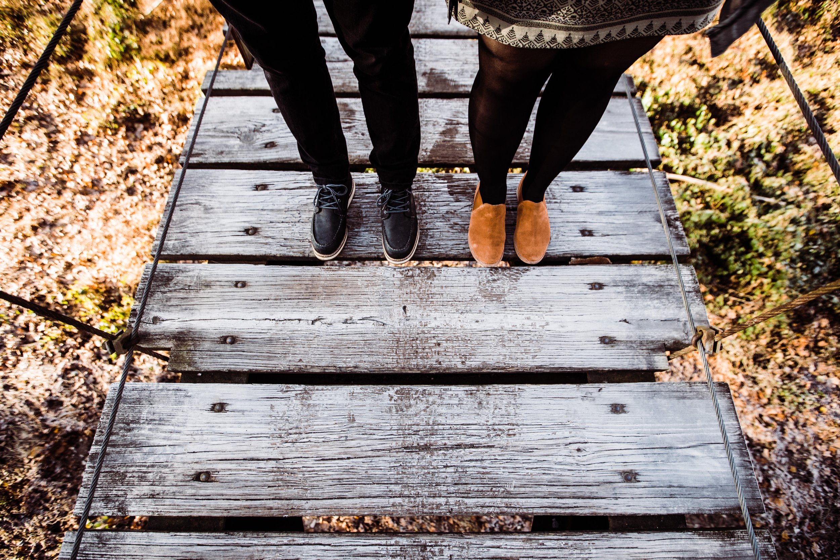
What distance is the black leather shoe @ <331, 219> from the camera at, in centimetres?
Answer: 119.5 cm.
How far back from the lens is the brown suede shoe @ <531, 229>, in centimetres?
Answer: 120.1 cm.
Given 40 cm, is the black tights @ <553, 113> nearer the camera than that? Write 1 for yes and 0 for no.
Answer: 0
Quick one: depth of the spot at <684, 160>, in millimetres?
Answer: 1703 mm.
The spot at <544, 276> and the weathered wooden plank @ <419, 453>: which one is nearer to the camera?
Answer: The weathered wooden plank @ <419, 453>.
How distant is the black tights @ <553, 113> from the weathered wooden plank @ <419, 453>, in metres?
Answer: 0.768 m.
